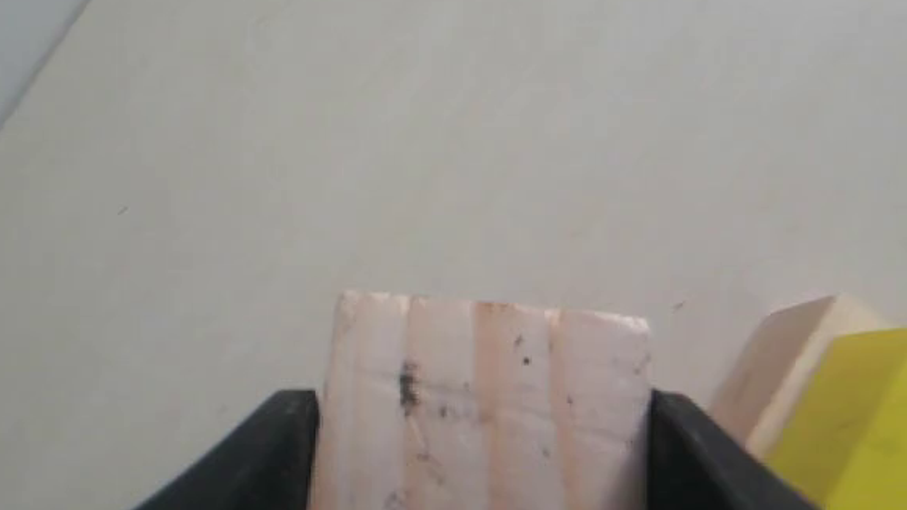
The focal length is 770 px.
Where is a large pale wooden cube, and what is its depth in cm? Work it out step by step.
Position in the image: (529, 386)
Endpoints: (315, 468), (645, 489)
Apparent size = sqrt((645 - 315)**2 + (489 - 468)**2) = 331 px
Physical size ~ 4.6 cm
Distance = focal length * physical size / apparent size = 770 * 4.6 / 331 = 10.7 cm
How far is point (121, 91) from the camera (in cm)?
38.2
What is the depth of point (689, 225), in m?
0.352
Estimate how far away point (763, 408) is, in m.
0.281
